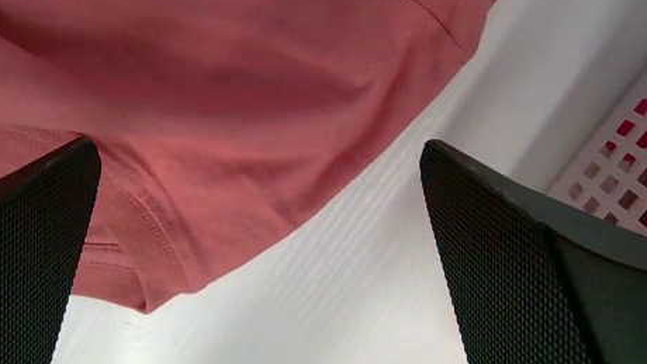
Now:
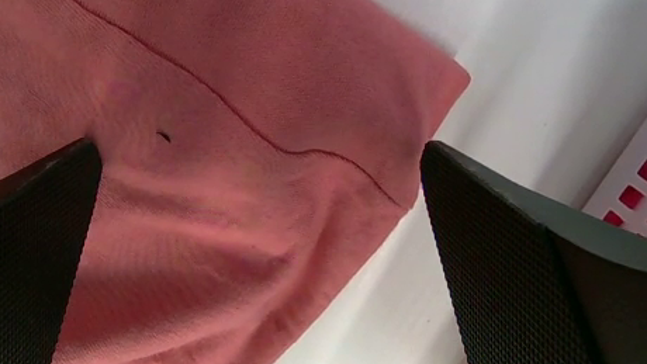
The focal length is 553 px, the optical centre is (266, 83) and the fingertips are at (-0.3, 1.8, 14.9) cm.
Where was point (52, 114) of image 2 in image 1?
out of view
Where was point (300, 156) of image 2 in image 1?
out of view
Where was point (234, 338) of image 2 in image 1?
[309, 165]
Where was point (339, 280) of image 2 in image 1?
[405, 118]
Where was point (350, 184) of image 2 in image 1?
[424, 31]
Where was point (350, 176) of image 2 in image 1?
[425, 23]
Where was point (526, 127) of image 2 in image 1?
[574, 17]
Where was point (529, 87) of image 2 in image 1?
out of view
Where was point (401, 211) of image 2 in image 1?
[465, 56]
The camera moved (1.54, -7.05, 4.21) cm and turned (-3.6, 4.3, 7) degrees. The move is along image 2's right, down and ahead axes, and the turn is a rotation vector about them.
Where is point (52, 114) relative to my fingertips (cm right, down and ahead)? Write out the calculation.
Same point in image 1: out of view, so can't triangulate
Depth ≈ 14.4 cm
Right of the camera = (x - centre x) * depth / focal length = (52 - 266) * 14.4 / 553 = -5.6 cm
Down from the camera = (y - centre y) * depth / focal length = (114 - 83) * 14.4 / 553 = 0.8 cm
Offset = (right, down, depth) - fingertips = (-5.6, 0.8, 14.4) - (-0.3, 1.8, 14.9) = (-5.3, -1.0, -0.5) cm
Between the fingers? no
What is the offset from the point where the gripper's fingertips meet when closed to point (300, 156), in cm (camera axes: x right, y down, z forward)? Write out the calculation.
Same point in image 1: out of view, so can't triangulate
Depth ≈ 16.2 cm
Right of the camera = (x - centre x) * depth / focal length = (300 - 266) * 16.2 / 553 = 1.0 cm
Down from the camera = (y - centre y) * depth / focal length = (156 - 83) * 16.2 / 553 = 2.1 cm
Offset = (right, down, depth) - fingertips = (1.0, 2.1, 16.2) - (-0.3, 1.8, 14.9) = (1.3, 0.3, 1.3) cm
Between the fingers? maybe
